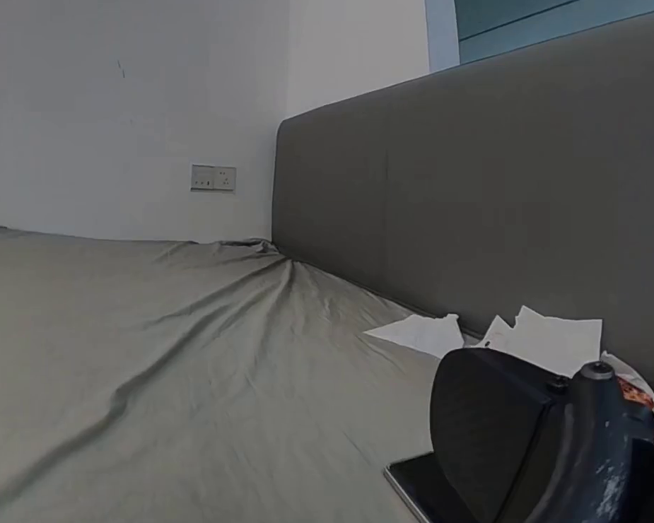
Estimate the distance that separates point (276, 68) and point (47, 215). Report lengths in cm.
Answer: 109.2 centimeters
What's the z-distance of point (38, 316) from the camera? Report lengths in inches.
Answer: 21.5 inches
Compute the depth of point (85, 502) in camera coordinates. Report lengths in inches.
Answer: 9.8 inches
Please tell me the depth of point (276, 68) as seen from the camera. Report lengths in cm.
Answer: 151.0 centimeters
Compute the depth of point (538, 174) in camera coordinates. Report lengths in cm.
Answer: 58.3 centimeters
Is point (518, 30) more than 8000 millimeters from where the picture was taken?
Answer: no
